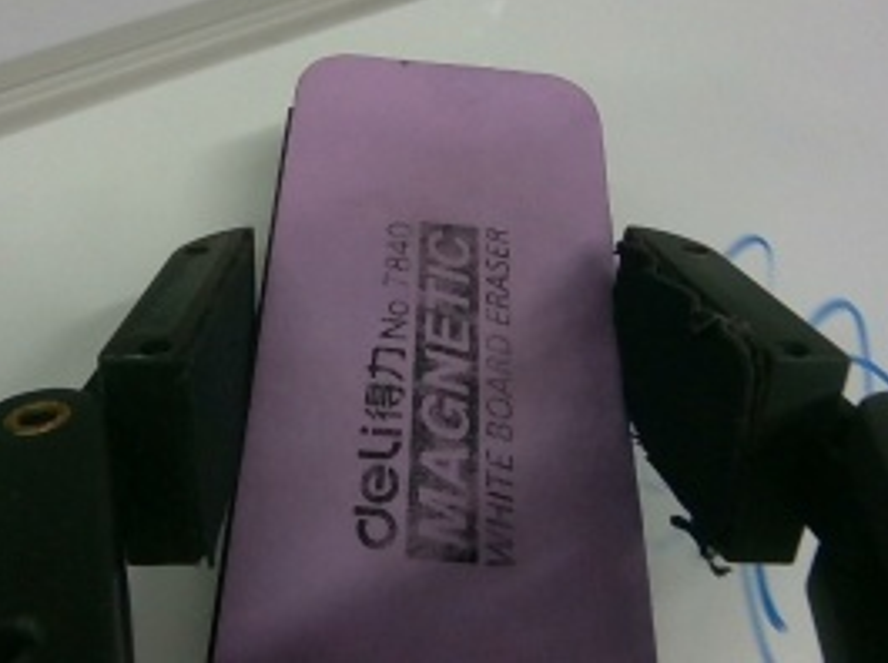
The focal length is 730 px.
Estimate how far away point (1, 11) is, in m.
0.17
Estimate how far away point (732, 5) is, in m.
0.18
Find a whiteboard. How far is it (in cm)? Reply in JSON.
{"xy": [815, 38], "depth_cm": 17.4}
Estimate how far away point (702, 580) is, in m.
0.12
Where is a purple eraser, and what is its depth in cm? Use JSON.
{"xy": [440, 544], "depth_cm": 7.9}
